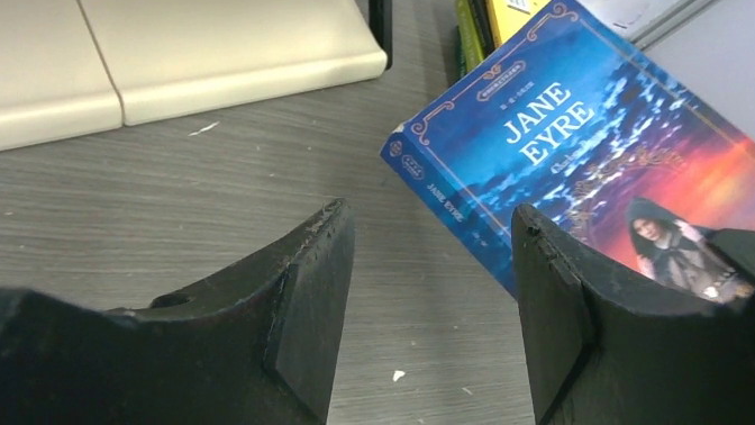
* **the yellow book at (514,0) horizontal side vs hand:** right
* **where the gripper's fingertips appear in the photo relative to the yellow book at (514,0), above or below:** below
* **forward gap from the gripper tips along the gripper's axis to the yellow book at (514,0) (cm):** 37.0
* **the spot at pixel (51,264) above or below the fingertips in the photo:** below
